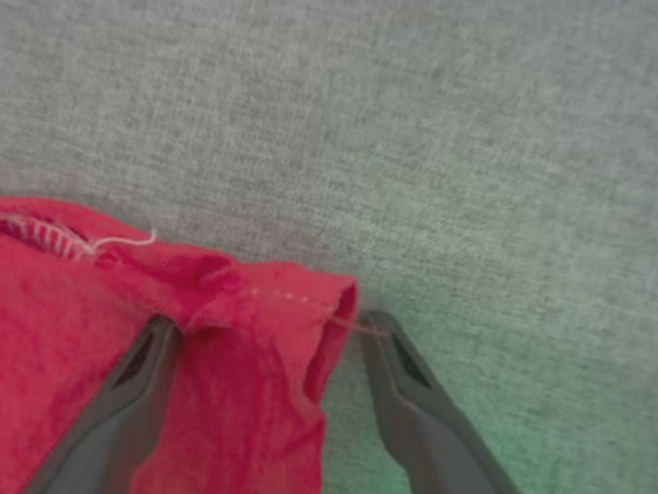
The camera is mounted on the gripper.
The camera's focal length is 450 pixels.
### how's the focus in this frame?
It's soft overall, with the gripper fingertips noticeably blurry.

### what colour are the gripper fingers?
Dark grey

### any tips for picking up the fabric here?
Pinch the raised folded edge between the fingers and lift slowly, taking care not to snag the loose threads.

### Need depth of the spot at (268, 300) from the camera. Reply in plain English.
Approximately 8.6 centimeters.

